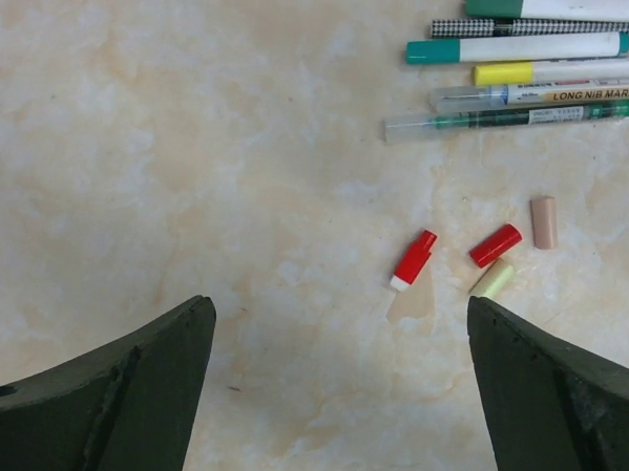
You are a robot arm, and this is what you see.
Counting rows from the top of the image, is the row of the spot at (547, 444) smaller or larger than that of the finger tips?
The row number is larger for the spot at (547, 444).

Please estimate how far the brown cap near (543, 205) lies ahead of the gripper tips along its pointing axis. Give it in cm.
Something like 11.0 centimeters.

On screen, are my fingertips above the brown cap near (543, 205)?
No.

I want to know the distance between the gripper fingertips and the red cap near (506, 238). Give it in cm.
Roughly 15.9 centimeters.

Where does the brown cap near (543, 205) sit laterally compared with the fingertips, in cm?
About 11.9 centimeters right, I think.

